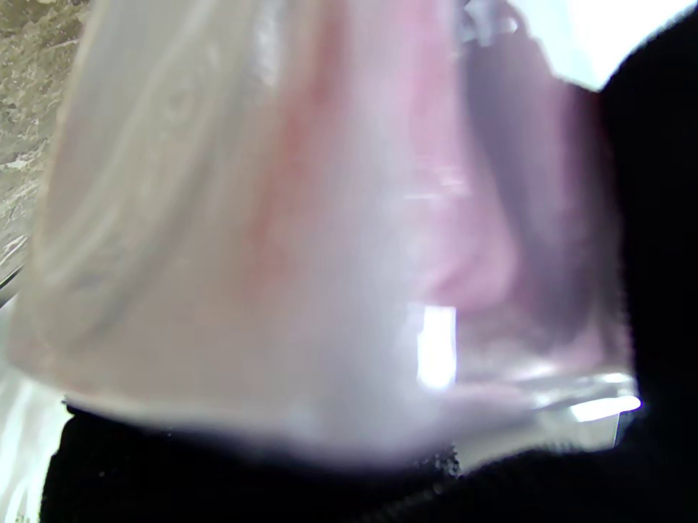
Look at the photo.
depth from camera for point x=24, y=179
Around 27.9cm

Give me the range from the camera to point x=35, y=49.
Around 19.2cm

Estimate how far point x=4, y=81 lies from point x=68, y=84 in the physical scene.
Around 4.8cm

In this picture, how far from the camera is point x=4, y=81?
Around 19.0cm

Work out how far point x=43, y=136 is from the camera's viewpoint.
Around 25.8cm

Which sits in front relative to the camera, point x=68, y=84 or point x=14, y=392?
Point x=68, y=84

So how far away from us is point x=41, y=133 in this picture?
Around 25.2cm

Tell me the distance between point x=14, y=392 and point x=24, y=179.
Around 31.1cm

